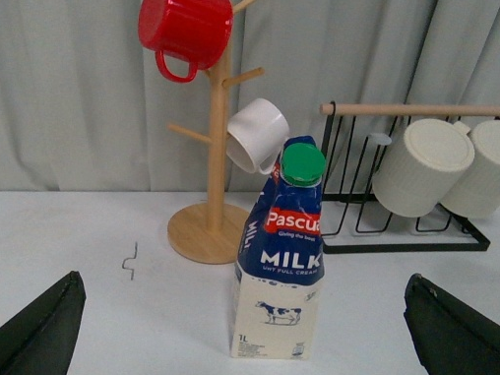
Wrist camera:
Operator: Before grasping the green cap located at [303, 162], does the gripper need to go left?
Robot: No.
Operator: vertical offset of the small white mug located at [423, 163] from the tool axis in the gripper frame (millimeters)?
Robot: Down 109 millimeters.
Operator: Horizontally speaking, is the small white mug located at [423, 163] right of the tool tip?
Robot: Yes.
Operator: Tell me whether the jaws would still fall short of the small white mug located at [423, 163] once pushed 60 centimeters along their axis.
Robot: No.
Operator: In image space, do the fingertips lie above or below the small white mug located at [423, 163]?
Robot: Below.
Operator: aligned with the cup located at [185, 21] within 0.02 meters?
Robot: No.
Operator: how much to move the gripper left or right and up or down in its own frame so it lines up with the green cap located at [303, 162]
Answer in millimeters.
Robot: Right 63 millimeters / down 49 millimeters.
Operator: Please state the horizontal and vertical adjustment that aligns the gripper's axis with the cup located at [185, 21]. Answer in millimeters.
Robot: Left 23 millimeters / up 28 millimeters.
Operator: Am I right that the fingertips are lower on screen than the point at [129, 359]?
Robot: No.
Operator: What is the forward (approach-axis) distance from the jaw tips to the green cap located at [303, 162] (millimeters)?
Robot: 172 millimeters.
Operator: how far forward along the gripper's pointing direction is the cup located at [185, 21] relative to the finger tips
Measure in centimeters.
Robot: 30.1 centimeters.
